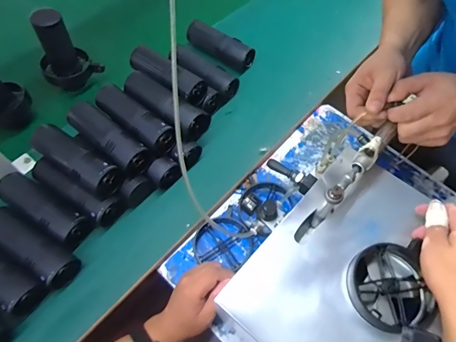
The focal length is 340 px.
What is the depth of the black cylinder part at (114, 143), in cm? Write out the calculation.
Endpoints: (72, 107), (146, 168)
True size ~ 16.4 cm
Apparent size = sqrt((146 - 72)**2 + (168 - 107)**2) = 96 px
Distance = focal length * true size / apparent size = 340 * 16.4 / 96 = 58.1 cm
